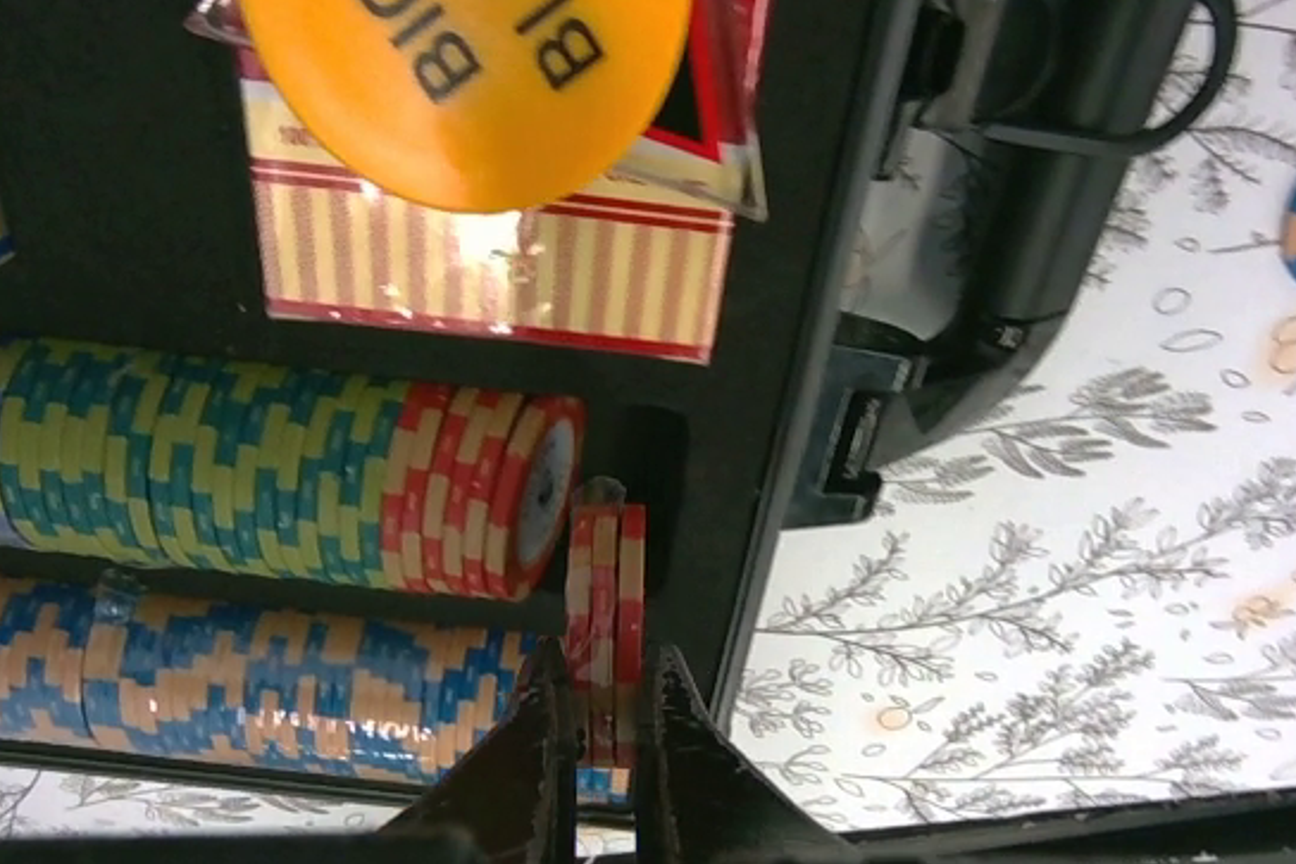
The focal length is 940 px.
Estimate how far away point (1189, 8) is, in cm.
14.5
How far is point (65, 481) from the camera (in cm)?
14.4
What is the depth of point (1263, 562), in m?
0.230
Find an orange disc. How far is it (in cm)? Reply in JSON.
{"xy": [472, 89], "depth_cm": 10.4}
